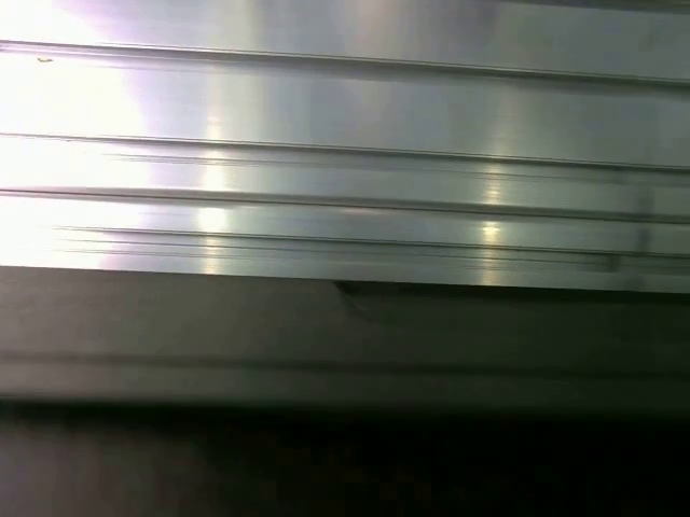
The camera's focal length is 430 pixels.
Quick sanity check: the surface at (x=165, y=223) more than 12 cm out from the camera?
(A) No
(B) Yes
Answer:
B
What's the distance from my viewpoint to the surface at (x=466, y=243)?
(A) 21 cm
(B) 36 cm
Answer:
A
Tell me the distance from the viewpoint to the surface at (x=592, y=33).
(A) 19 cm
(B) 7 cm
(C) 12 cm
(D) 4 cm
Answer:
A
Estimate the distance from the camera to the surface at (x=100, y=184).
(A) 37 cm
(B) 11 cm
(C) 20 cm
(D) 67 cm
Answer:
C
The surface at (x=440, y=28) is how far from the camera?
(A) 19 cm
(B) 40 cm
Answer:
A
Is the camera more than 8.6 cm away from the surface at (x=157, y=22)?
(A) No
(B) Yes
Answer:
B
Can you tell if the surface at (x=334, y=172) is more than 10 cm away from the camera?
(A) Yes
(B) No
Answer:
A
